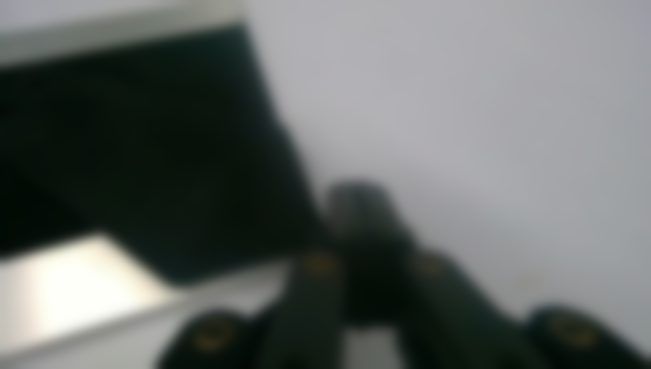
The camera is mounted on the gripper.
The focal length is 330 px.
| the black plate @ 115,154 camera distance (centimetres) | 12.8 |
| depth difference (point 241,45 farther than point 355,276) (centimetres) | 9.3 |
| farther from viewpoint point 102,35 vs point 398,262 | point 102,35 |
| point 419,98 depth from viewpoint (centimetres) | 15.1 |
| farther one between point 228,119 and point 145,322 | point 228,119 |
